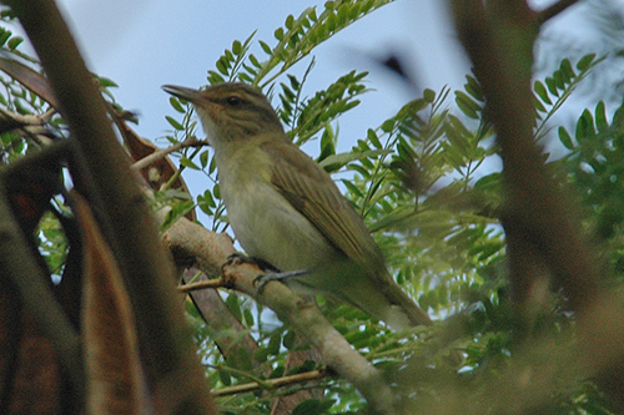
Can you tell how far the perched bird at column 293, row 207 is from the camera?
approx. 53.1 cm
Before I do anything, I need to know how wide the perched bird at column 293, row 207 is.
approx. 4.8 cm
